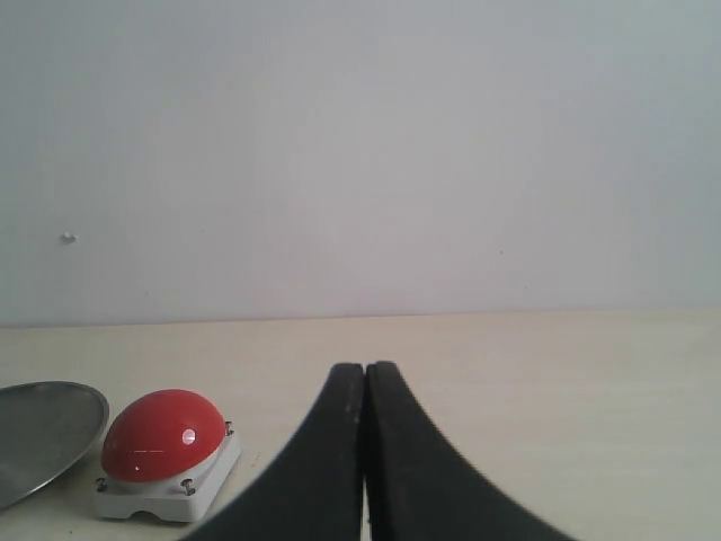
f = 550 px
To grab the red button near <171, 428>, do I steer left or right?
left
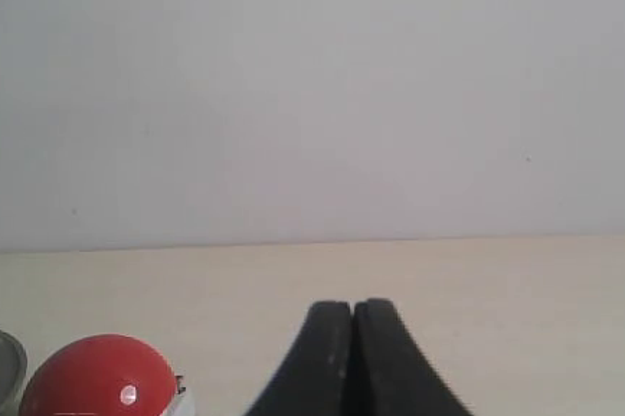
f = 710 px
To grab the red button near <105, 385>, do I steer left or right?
left
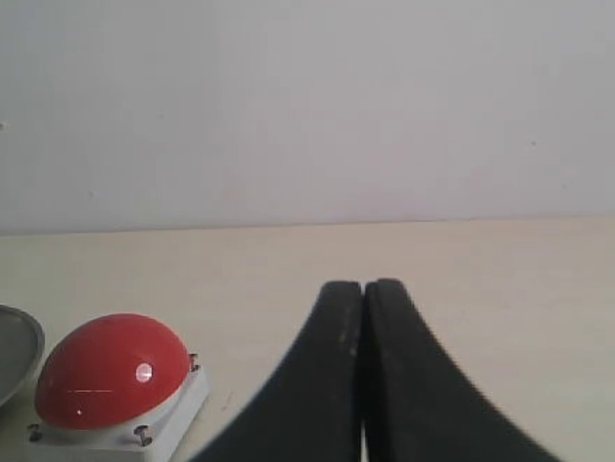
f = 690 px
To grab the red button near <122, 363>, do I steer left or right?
left
